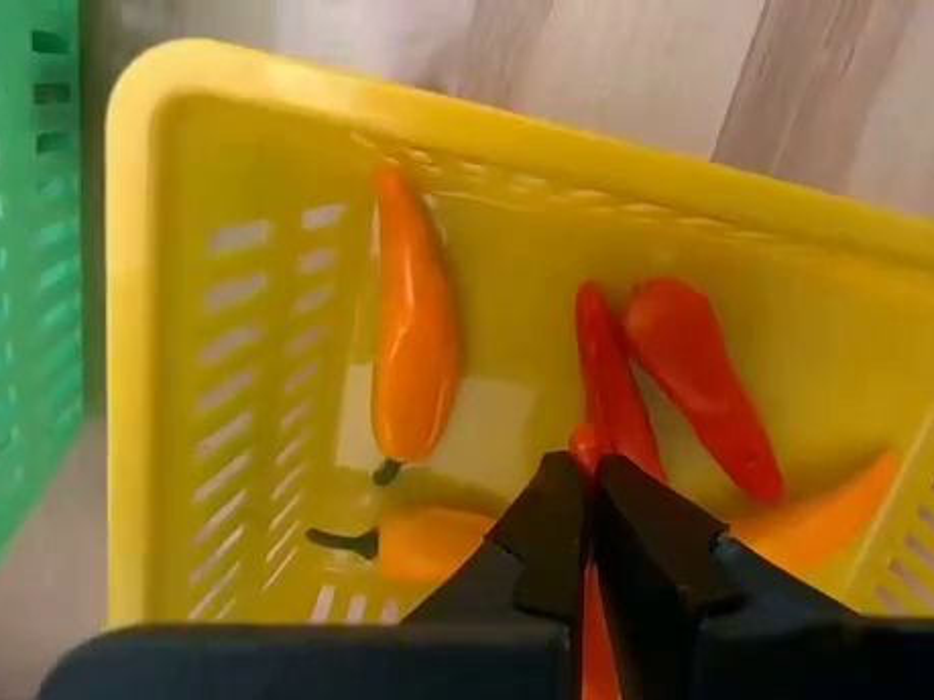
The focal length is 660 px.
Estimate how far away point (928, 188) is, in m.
0.123
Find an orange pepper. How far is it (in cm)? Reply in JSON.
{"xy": [416, 373], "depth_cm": 11.9}
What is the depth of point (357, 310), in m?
0.125
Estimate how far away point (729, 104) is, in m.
0.116
